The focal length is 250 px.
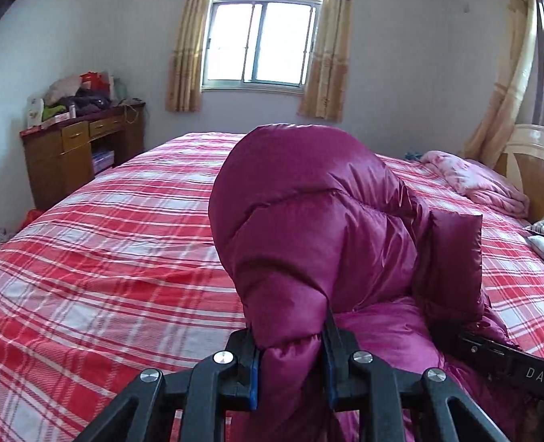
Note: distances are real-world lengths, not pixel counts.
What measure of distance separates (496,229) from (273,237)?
0.932 meters

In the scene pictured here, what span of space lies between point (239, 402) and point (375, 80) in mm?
2420

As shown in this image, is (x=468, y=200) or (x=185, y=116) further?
(x=185, y=116)

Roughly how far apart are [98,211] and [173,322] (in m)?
0.372

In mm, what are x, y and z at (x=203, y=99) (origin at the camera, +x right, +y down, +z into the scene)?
(-656, -1152, 2080)

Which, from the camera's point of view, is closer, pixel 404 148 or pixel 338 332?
pixel 338 332

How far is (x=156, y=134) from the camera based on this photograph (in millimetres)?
2224

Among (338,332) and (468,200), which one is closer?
(338,332)

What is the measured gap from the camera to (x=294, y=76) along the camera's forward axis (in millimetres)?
2019

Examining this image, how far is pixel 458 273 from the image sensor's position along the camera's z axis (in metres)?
0.158

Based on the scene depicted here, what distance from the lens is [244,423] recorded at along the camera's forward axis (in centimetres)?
7.1

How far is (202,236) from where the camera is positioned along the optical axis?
0.411 metres

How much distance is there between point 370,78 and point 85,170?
2447 mm

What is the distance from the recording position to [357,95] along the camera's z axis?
1.929 m

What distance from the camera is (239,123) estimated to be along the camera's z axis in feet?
7.101

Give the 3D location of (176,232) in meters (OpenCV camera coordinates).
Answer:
(-0.169, 0.017, 0.416)

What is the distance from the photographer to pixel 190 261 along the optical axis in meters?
0.348

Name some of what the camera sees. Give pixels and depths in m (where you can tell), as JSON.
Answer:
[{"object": "curtained window", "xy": [261, 42]}, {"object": "pink quilt", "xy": [476, 178], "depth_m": 0.861}, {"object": "magenta puffer jacket", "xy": [312, 218], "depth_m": 0.104}, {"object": "red plaid bed", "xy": [107, 251], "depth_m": 0.343}, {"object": "wooden desk", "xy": [83, 150]}]
